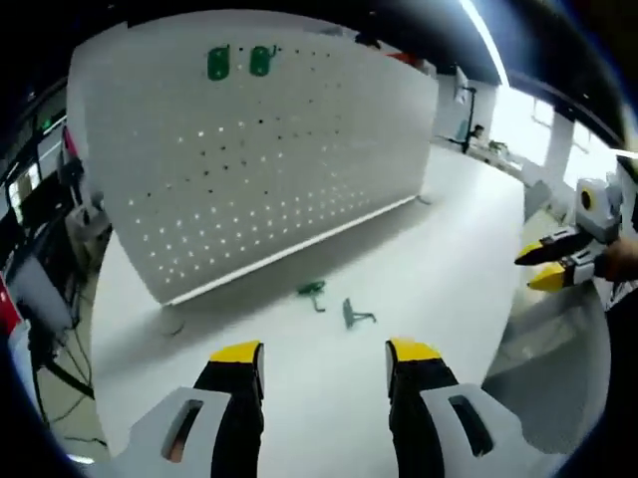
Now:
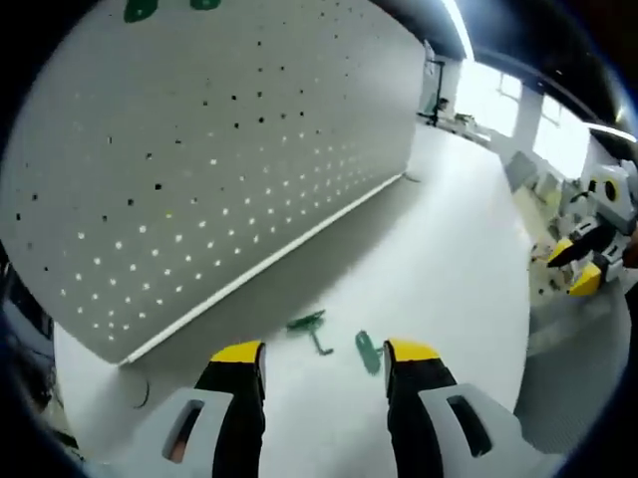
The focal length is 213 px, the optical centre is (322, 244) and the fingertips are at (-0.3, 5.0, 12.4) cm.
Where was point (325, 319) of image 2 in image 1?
[324, 290]
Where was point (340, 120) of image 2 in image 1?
[361, 145]
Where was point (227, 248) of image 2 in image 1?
[251, 239]
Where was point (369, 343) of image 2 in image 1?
[350, 306]
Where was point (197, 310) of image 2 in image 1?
[225, 278]
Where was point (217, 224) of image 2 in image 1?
[246, 221]
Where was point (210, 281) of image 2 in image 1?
[236, 260]
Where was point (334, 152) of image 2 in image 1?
[352, 173]
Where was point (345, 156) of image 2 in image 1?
[361, 177]
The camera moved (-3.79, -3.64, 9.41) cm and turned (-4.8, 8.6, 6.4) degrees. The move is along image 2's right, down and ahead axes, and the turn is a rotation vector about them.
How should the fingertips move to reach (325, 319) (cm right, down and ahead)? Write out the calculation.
Match in image 1: (324, 290)
Lens distortion: too large to triangulate
Depth ≈ 21.7 cm
Right of the camera ≈ 0.4 cm
Down from the camera ≈ 8.1 cm
From the fingertips = (right, down, depth) − fingertips = (0.4, 8.1, 21.7) − (-0.3, 5.0, 12.4) = (0.7, 3.1, 9.3) cm
Is that point where the fingertips would close? no
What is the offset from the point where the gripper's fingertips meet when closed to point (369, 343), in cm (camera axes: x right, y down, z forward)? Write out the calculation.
Match in image 1: (350, 306)
Lens distortion: too large to triangulate
Depth ≈ 19.0 cm
Right of the camera ≈ 4.7 cm
Down from the camera ≈ 9.8 cm
From the fingertips = (right, down, depth) − fingertips = (4.7, 9.8, 19.0) − (-0.3, 5.0, 12.4) = (5.0, 4.8, 6.6) cm
Is that point where the fingertips would close? no
